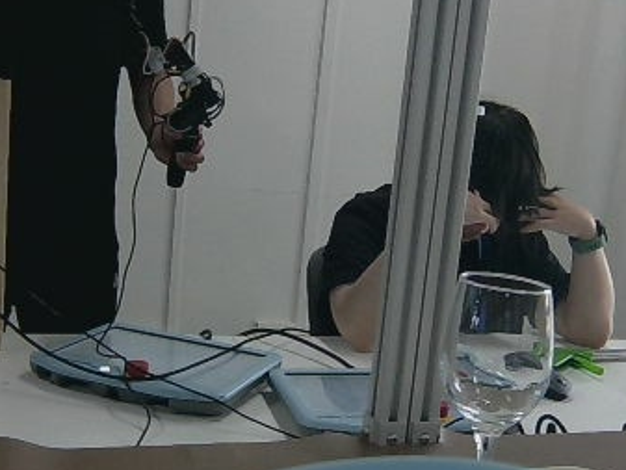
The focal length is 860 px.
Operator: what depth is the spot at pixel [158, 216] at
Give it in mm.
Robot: 2610 mm
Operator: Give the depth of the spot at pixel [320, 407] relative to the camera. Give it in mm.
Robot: 1087 mm
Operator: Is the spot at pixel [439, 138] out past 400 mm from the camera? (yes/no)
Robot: yes
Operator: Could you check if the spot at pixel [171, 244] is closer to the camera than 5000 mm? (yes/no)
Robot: yes
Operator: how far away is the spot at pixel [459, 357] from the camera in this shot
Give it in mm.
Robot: 579 mm
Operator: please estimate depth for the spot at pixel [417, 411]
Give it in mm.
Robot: 781 mm
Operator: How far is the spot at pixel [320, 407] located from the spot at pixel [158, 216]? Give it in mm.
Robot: 1619 mm
